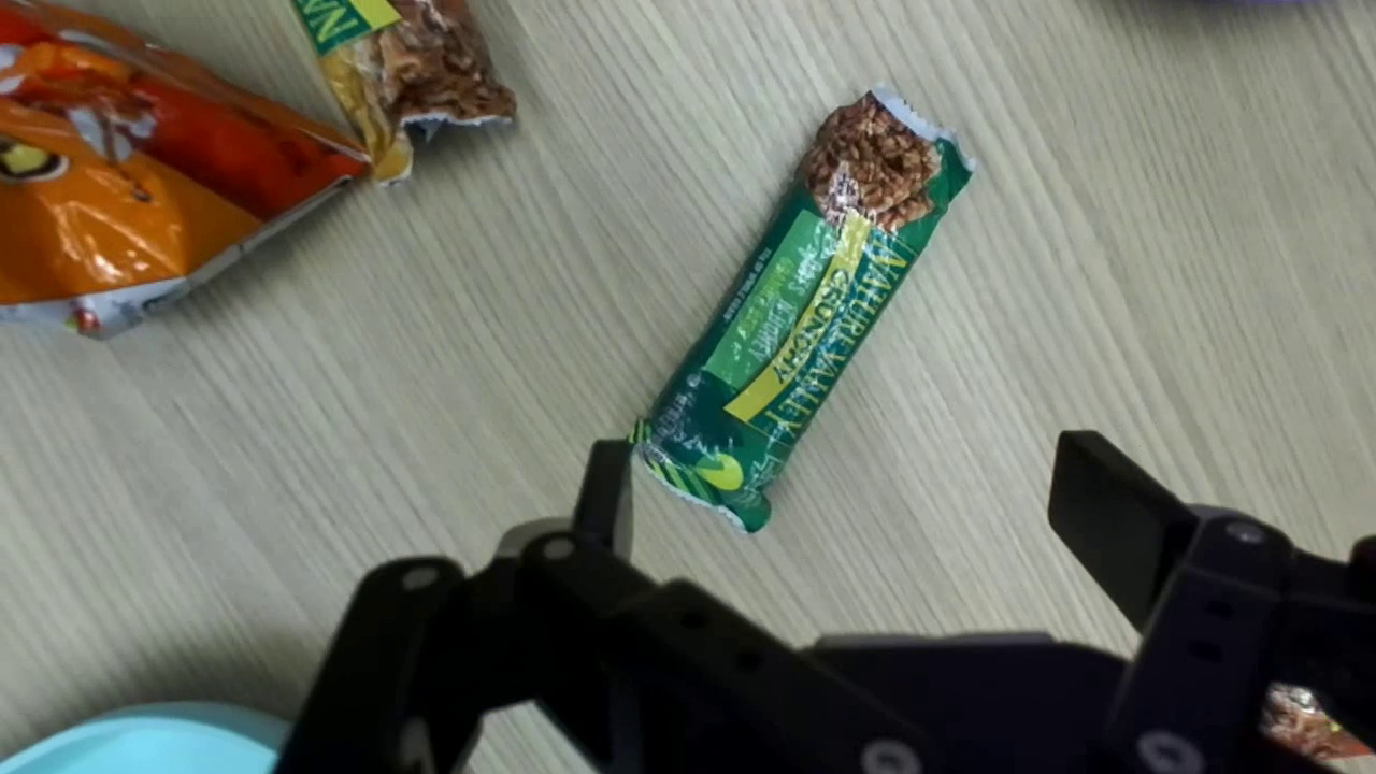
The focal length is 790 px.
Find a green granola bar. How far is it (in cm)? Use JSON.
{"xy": [805, 311], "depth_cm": 21.9}
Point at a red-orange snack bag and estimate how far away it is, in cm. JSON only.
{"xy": [139, 194], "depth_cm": 18.5}
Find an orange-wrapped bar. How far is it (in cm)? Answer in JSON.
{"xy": [418, 66], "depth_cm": 20.6}
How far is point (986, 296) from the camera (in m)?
0.248
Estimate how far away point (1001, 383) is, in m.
0.252
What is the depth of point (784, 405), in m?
0.222
